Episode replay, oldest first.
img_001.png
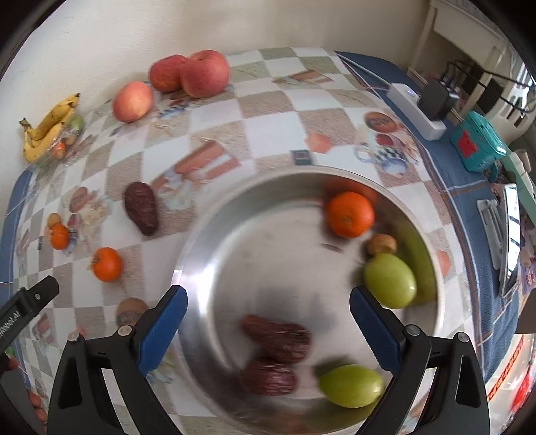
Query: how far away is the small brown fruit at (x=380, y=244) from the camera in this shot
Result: Roughly 0.161 m
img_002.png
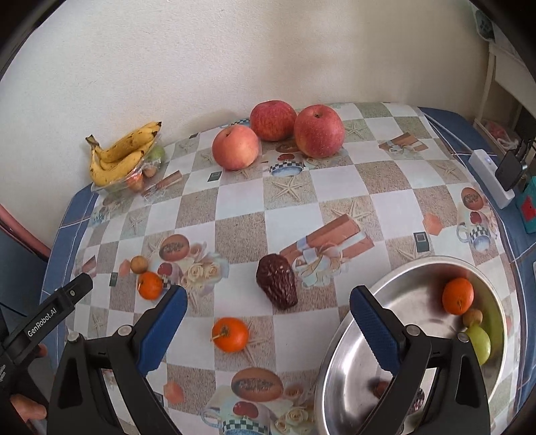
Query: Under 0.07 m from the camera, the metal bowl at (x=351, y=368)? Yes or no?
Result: No
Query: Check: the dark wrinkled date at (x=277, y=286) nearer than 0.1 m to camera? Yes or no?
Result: No
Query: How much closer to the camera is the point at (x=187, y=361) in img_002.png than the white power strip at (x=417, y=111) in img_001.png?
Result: 0.030 m
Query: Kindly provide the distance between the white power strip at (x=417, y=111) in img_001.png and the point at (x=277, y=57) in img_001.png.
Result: Roughly 0.271 m
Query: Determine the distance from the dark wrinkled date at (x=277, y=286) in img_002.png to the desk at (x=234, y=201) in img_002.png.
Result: Roughly 0.141 m
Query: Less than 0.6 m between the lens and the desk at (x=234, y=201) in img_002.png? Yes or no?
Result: Yes
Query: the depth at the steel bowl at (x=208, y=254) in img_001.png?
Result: Roughly 0.169 m
